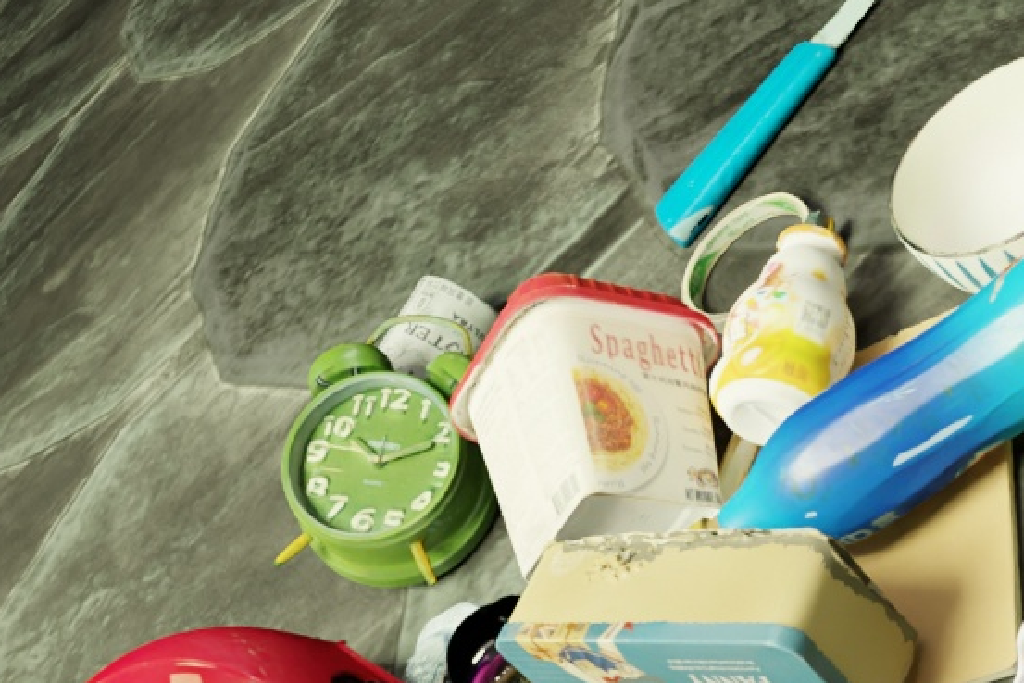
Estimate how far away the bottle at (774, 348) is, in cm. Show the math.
Edge pixels: (844, 243), (723, 421)
True size parallel to the image plane ≈ 10.3 cm
Size in pixels = √((844 − 723)² + (421 − 243)²) = 215 px
Focal length ≈ 1700 px
Distance from the camera = focal length × true size / size in pixels = 1700 × 10.3 / 215 = 81.4 cm
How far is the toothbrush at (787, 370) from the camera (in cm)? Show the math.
Edge pixels: (826, 226), (731, 496)
True size parallel to the image plane ≈ 14.3 cm
Size in pixels = √((826 − 731)² + (496 − 226)²) = 286 px
Distance from the camera = focal length × true size / size in pixels = 1700 × 14.3 / 286 = 85.0 cm
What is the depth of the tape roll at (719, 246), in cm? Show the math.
Edge pixels: (792, 194), (690, 308)
True size parallel to the image plane ≈ 8.3 cm
Size in pixels = √((792 − 690)² + (308 − 194)²) = 153 px
Distance from the camera = focal length × true size / size in pixels = 1700 × 8.3 / 153 = 92.2 cm
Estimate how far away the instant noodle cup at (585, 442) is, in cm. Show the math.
Edge pixels: (527, 279), (527, 576)
True size parallel to the image plane ≈ 14.4 cm
Size in pixels = 576 − 279 = 297 px
Distance from the camera = focal length × true size / size in pixels = 1700 × 14.4 / 297 = 82.4 cm
